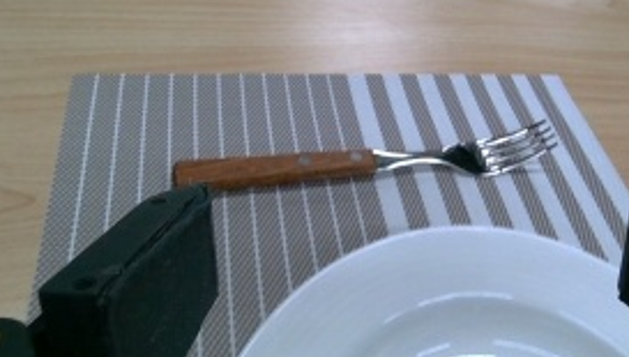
Give the pixel coordinates of a grey striped placemat. If something is missing from the image, reply 'null'.
x=233, y=114
Tell me the distance from the viewpoint to the wooden-handled fork near x=360, y=164. Round it. If something is missing from the image, reply 'null'.
That's 25 cm.
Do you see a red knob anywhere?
no
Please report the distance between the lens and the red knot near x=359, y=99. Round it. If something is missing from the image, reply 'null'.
null
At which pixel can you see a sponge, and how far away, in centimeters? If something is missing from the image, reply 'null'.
null
